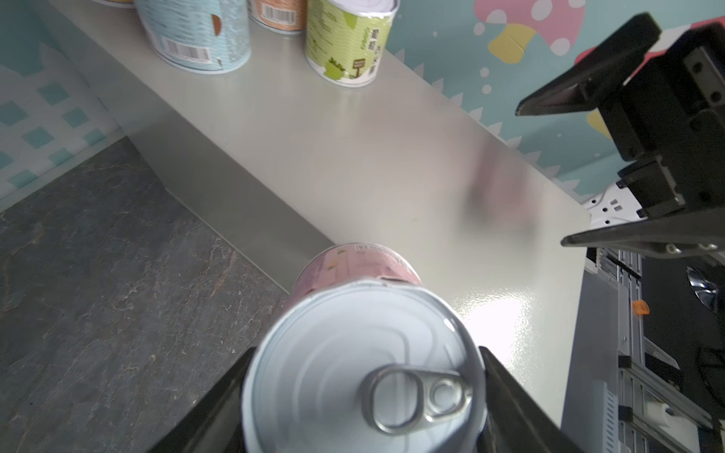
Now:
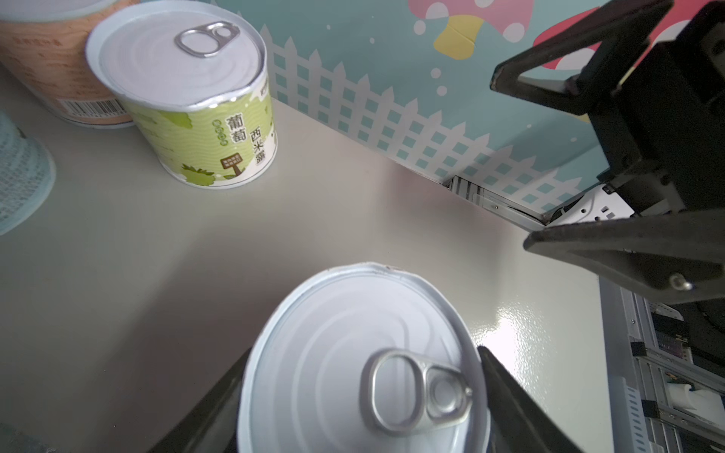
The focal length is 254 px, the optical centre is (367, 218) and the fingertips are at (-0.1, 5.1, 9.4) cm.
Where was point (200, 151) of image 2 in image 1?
[347, 49]
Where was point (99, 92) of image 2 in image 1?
[287, 4]
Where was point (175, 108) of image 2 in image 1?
[353, 11]
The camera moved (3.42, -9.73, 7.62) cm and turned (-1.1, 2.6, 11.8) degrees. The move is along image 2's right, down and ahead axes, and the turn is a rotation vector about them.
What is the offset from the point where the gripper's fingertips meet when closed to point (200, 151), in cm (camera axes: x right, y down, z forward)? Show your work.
Same point in image 1: (347, 49)
Lens distortion: small, but non-square pixels can throw off triangulation
Depth by eye ≈ 13.4 cm
Right of the camera ≈ -8.9 cm
Down from the camera ≈ -3.3 cm
From the fingertips = (right, down, depth) - fingertips = (-8.9, -3.3, 13.4) - (-0.1, 5.1, 9.4) = (-8.8, -8.4, 4.0) cm
Is that point where the fingertips would close? no
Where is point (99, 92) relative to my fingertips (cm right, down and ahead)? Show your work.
Same point in image 1: (287, 4)
Lens distortion: small
Corrected for the turn = (287, 4) rotated by (1.1, -2.6, -11.8) degrees = (228, 14)
Shift in x = 228 - 99 = 129 px
Pixels from centre = 228 - 367 = -139 px
Depth = (focal length × move right - pixels from centre × move ahead) / shift = (254 × 3.42 - (-139) × 7.62) / 129 = (868.68 - (-1059.18)) / 129 = 1927.86 / 129 = 14.9 cm
Right of the camera ≈ -15.8 cm
Down from the camera ≈ -7.0 cm
From the fingertips = (right, down, depth) - fingertips = (-15.8, -7.0, 14.9) - (-0.1, 5.1, 9.4) = (-15.7, -12.1, 5.5) cm
Is that point where the fingertips would close? no
